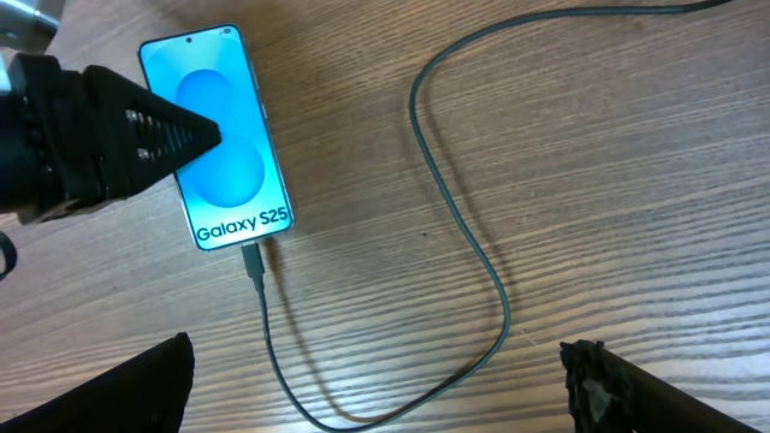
<question>need to line the fingers up with the phone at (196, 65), which way, left or right?
[A] left
[B] right</question>
<answer>[A] left</answer>
<question>Looking down the gripper's axis, how far ahead of the tips is the phone?
[A] 13.0 inches
[B] 8.2 inches</question>
<answer>[B] 8.2 inches</answer>
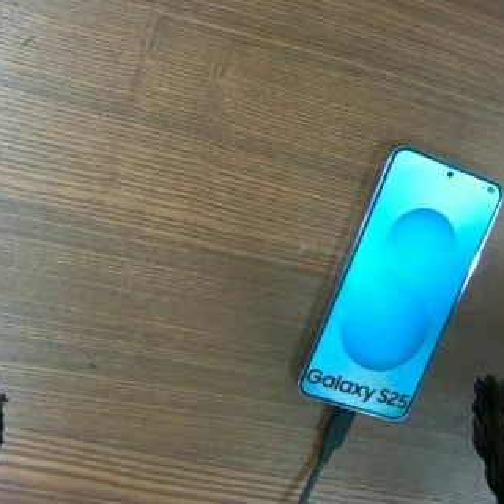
<question>need to line the fingers up with the phone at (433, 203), which way, left or right?
[A] right
[B] left</question>
<answer>[A] right</answer>
<question>Looking down the gripper's axis, how far ahead of the tips is the phone?
[A] 3.5 inches
[B] 7.0 inches</question>
<answer>[B] 7.0 inches</answer>
